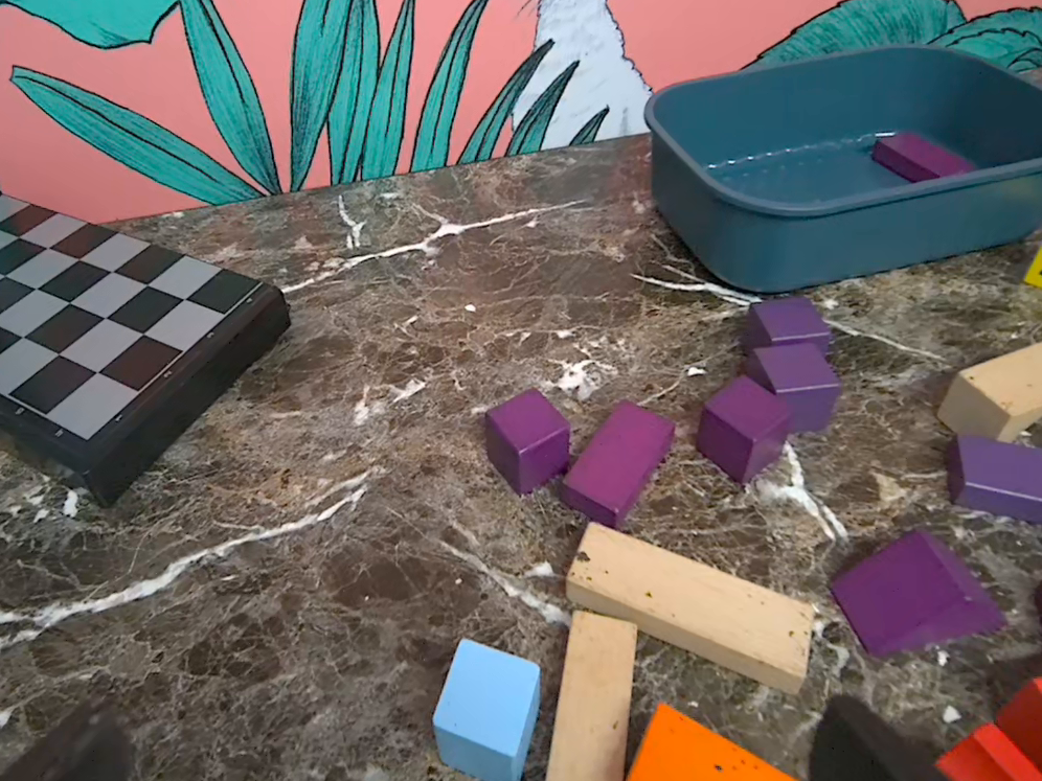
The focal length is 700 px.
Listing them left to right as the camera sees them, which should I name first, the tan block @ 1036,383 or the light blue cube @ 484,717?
the light blue cube
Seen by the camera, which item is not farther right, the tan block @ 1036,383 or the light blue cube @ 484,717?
the light blue cube
